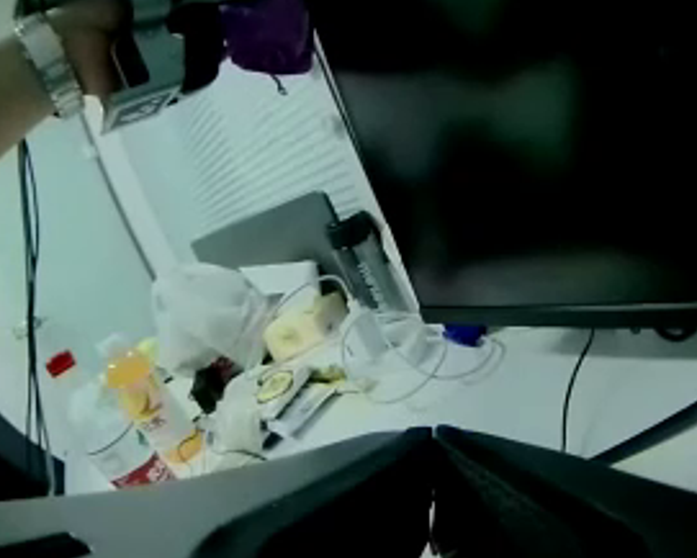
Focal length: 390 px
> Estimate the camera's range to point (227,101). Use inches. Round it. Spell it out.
thirty inches
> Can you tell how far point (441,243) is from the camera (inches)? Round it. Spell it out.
twelve inches
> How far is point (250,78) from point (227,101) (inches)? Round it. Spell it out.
five inches
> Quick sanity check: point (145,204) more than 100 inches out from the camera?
no
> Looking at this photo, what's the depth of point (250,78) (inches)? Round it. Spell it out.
twenty-six inches
